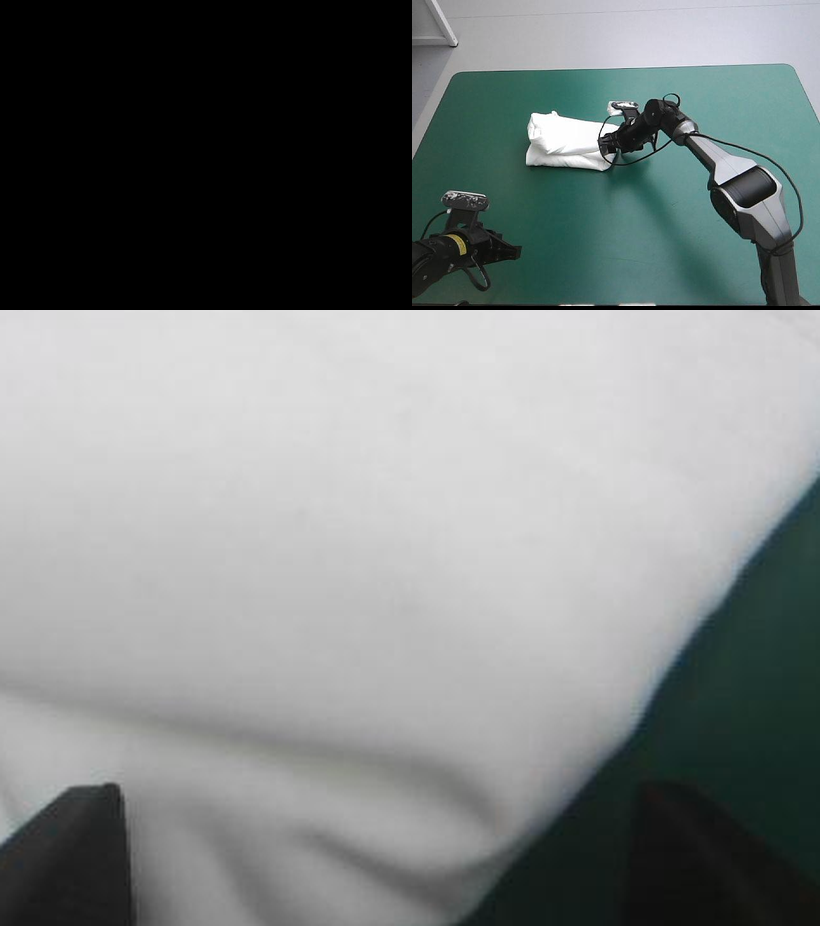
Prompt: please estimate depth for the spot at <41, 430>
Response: 0.132 metres or so.

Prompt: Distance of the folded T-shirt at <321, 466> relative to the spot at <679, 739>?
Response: approx 0.056 metres

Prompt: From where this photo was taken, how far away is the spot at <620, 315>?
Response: Approximately 0.125 metres.

